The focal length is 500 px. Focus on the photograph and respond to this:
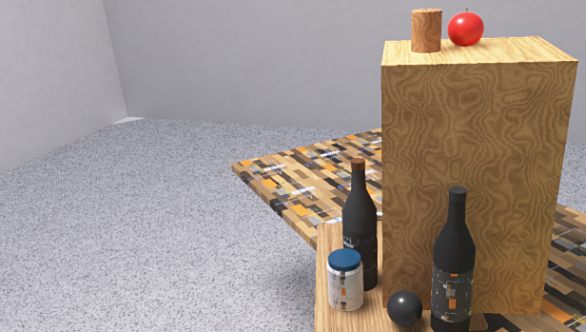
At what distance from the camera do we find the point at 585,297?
3.332 feet

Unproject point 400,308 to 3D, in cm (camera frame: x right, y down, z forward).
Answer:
(21.0, 27.6, 95.1)

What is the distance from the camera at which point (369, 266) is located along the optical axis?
1080 millimetres

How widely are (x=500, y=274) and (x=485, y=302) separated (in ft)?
0.238

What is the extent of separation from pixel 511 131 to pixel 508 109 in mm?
40

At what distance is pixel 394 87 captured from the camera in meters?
0.858

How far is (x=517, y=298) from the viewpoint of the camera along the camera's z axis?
3.189 feet

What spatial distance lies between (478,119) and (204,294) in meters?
1.844

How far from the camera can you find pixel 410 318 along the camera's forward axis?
949 millimetres

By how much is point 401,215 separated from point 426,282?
0.161m

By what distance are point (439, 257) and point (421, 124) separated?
244 mm

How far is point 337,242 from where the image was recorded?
130.3cm

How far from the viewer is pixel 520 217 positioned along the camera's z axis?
35.61 inches

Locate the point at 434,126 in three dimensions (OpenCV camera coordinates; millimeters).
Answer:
(251, -69, 871)

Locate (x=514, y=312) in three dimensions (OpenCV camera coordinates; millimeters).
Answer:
(451, 298, 987)

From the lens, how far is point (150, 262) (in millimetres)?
2696

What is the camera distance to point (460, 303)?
910 mm
